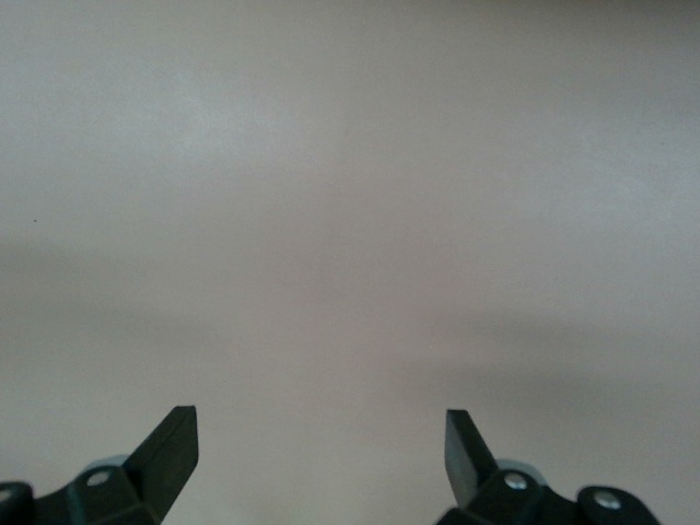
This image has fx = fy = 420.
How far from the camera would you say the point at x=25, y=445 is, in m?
approximately 0.594 m
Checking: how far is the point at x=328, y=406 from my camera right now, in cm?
approximately 56.2 cm
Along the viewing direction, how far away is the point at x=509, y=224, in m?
approximately 0.514 m
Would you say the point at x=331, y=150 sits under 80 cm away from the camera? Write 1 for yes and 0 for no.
1
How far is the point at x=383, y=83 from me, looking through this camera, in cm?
approximately 49.7 cm
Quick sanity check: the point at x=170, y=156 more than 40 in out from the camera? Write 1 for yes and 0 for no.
0
